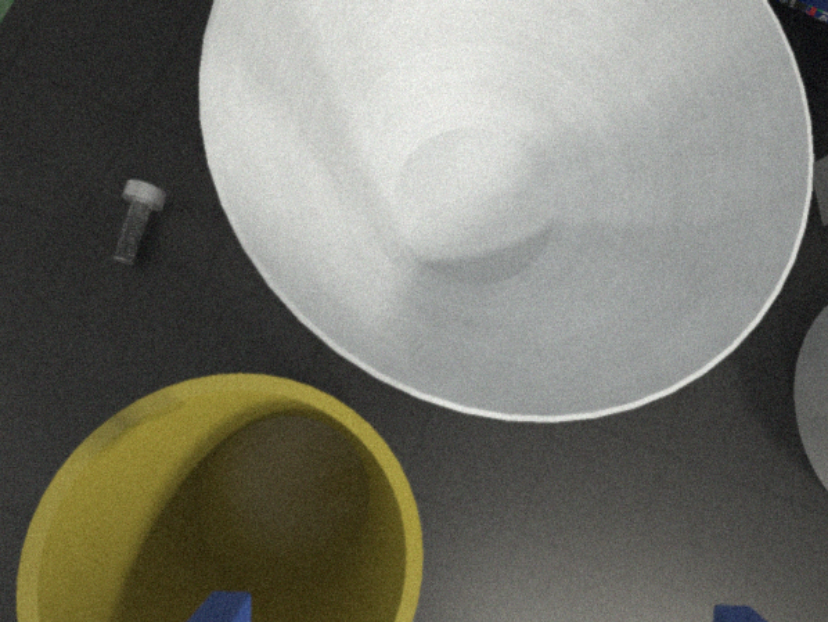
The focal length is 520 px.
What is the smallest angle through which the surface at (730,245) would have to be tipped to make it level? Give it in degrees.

59

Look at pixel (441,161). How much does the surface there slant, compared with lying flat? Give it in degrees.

0

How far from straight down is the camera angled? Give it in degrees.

12

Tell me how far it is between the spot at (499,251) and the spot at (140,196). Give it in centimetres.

15.4

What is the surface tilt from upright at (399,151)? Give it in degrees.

42

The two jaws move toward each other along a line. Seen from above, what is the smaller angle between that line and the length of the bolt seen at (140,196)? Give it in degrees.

80

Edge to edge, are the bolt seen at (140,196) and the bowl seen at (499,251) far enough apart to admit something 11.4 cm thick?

No

